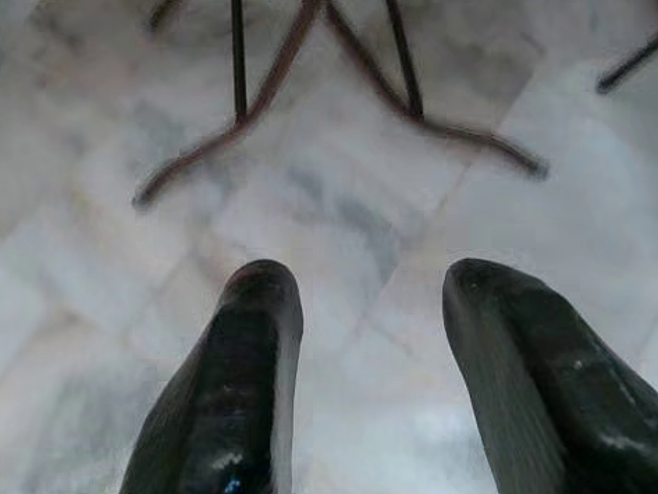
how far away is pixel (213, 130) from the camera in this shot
~94.7 centimeters
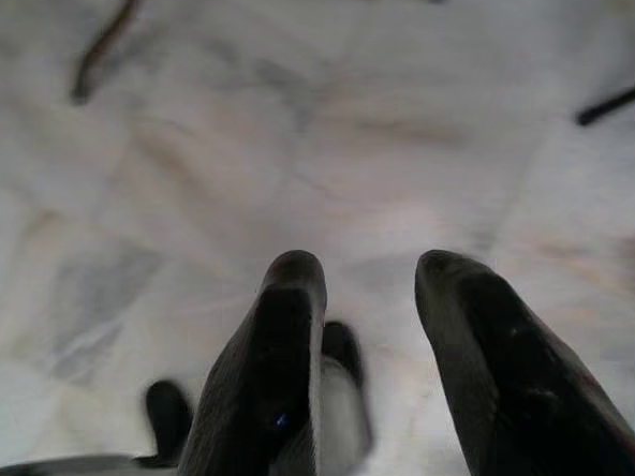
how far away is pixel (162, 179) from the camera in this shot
~74.8 centimeters
